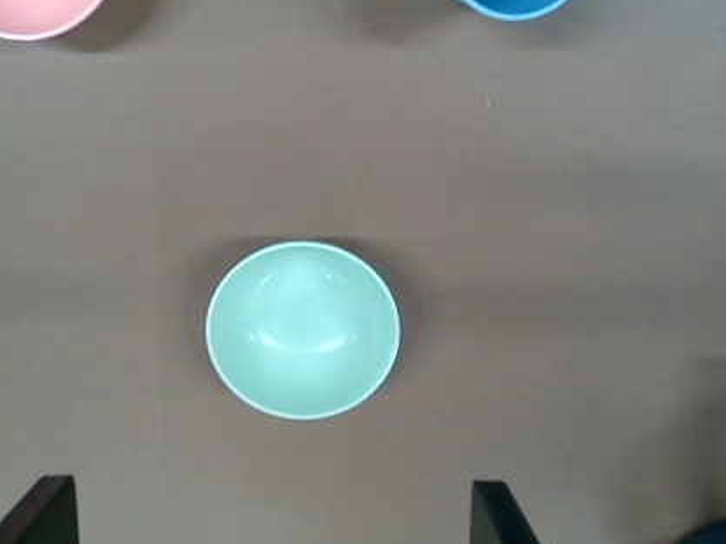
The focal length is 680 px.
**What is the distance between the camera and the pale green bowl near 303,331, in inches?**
20.5 inches

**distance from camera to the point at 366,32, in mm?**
457 millimeters

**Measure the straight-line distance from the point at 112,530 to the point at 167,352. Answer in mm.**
181 millimeters

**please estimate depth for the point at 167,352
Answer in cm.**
52.9 centimeters

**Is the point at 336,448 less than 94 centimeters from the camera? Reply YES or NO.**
YES

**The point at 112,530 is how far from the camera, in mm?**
582 millimeters

